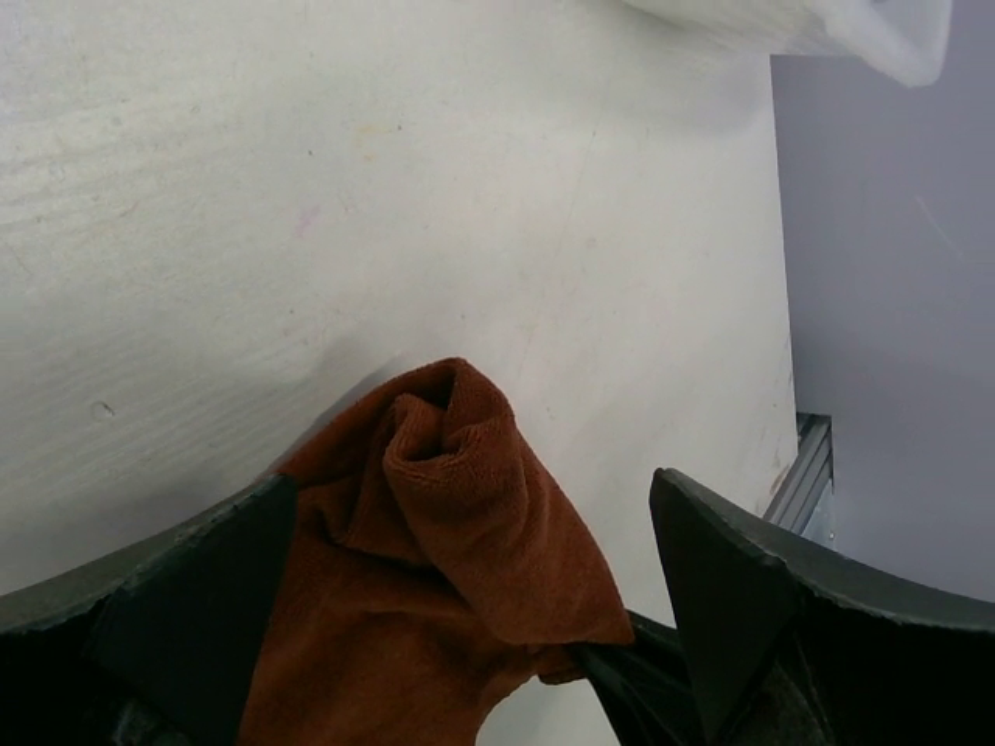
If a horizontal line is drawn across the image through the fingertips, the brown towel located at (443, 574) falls below it.
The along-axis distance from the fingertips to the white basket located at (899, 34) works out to 19cm.
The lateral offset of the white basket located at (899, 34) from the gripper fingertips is 17cm to the right.
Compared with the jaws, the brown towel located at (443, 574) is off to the left.
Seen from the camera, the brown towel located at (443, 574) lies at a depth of 20cm.
